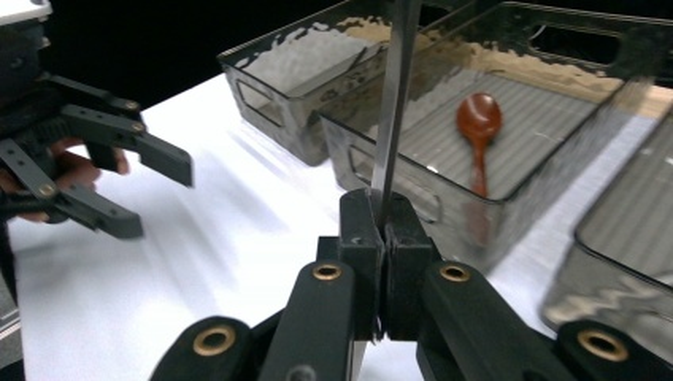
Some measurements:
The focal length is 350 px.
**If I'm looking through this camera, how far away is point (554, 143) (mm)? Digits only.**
303

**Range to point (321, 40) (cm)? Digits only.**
45.2

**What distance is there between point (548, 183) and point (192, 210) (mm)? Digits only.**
290

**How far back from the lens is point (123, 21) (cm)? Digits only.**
58.4

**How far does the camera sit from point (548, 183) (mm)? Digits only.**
212

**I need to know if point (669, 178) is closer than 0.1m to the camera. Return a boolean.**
False

